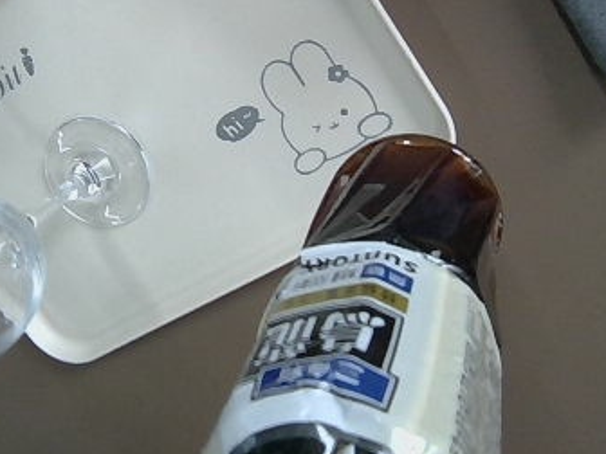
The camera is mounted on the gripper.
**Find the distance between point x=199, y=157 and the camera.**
Its depth is about 47.0cm.

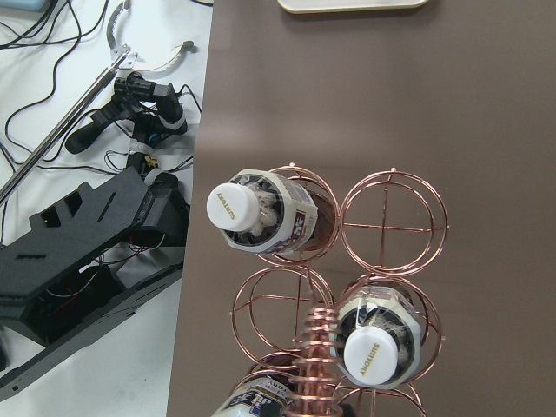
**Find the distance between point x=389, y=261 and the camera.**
Its depth is about 52.8cm.

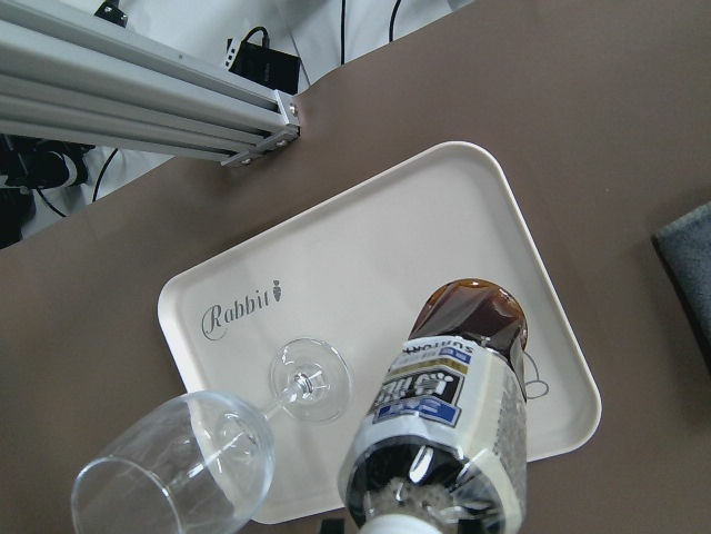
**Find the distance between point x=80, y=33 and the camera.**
Its depth is about 21.0cm.

